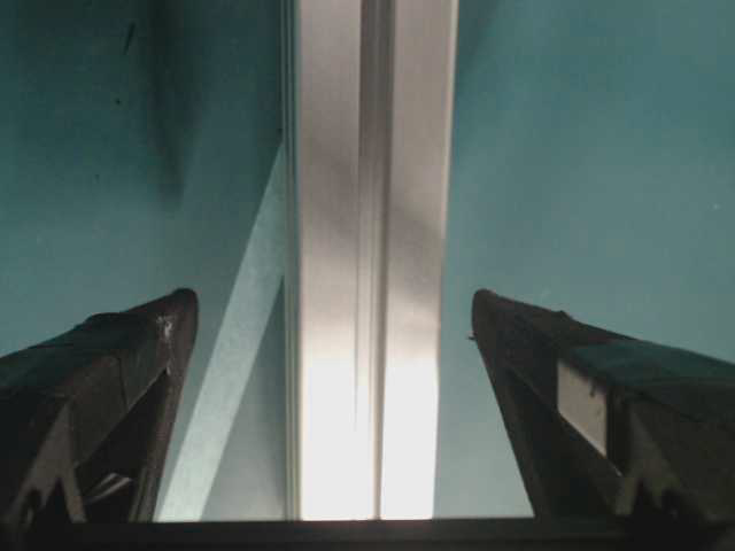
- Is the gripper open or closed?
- It is open
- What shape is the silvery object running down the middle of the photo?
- It is a long, straight bar with a groove running along its length.
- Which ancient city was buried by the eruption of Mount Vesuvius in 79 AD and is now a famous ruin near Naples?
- Pompeii
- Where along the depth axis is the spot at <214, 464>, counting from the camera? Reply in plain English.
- Relative to the camera, the spot at <214, 464> sits at a depth of 8.7 in.
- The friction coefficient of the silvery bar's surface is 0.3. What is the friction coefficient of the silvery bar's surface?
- The friction coefficient of the silvery bar's surface is 0.3.
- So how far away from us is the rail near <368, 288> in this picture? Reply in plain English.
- Judging by eye, the rail near <368, 288> is 6.5 in from the camera.
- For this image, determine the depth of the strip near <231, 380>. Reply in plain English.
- The range from the camera to the strip near <231, 380> is 8.4 in.
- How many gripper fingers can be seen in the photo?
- Two
